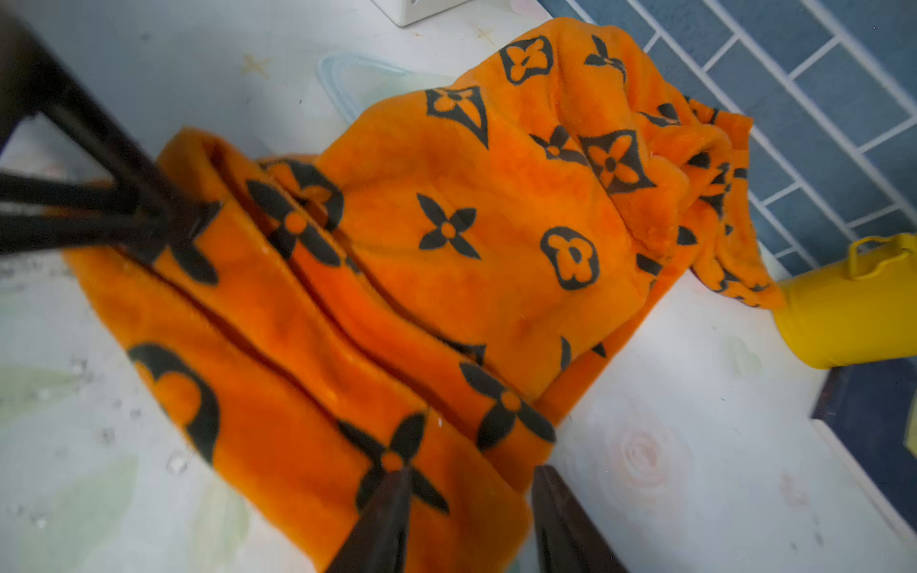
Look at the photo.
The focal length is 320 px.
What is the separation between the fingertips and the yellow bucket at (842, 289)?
394 mm.

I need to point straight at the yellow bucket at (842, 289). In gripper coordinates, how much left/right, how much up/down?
Right 338 mm; down 35 mm.

